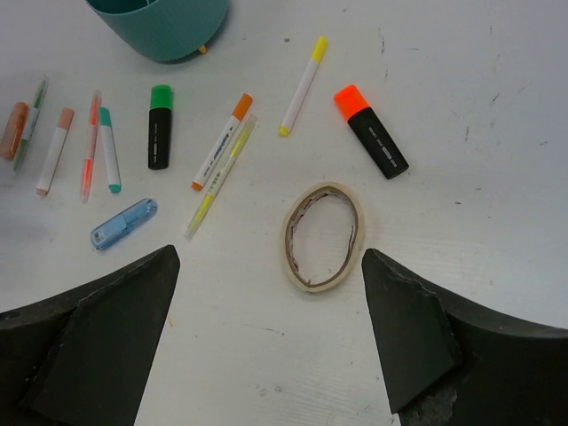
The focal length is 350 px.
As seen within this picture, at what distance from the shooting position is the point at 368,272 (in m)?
0.14

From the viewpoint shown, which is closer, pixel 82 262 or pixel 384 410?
pixel 384 410

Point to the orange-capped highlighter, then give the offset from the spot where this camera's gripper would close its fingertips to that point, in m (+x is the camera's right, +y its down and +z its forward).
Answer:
[373, 133], offset (0.092, -0.099, 0.187)

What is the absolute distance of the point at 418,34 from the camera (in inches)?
14.41

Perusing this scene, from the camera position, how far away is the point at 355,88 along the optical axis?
0.35 meters

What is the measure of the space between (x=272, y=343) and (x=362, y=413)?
3.85 inches

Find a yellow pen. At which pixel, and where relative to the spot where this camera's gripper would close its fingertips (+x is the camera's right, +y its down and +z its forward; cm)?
(219, 177), offset (-6.4, -6.0, 22.7)

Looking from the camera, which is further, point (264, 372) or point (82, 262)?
point (82, 262)

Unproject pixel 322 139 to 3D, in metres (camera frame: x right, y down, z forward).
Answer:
(0.040, -0.082, 0.365)

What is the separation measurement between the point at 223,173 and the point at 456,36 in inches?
11.08

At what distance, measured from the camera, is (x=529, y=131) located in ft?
1.03

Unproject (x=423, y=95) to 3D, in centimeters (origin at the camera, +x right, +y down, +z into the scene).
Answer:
(14.1, -12.4, 34.8)

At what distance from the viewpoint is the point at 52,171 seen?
1.485ft

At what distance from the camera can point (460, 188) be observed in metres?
0.32

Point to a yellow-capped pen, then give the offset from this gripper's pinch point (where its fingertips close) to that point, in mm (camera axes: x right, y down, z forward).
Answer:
(301, 84), offset (25, -165, 236)

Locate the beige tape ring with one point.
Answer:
(324, 234)

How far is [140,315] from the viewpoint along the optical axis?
0.373 feet

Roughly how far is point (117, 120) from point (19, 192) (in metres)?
0.17

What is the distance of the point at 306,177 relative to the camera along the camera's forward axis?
0.36 m

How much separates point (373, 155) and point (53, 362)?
31.3 cm

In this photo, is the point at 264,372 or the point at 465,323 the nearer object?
the point at 465,323

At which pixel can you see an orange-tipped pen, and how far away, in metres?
[223, 143], 0.387 metres
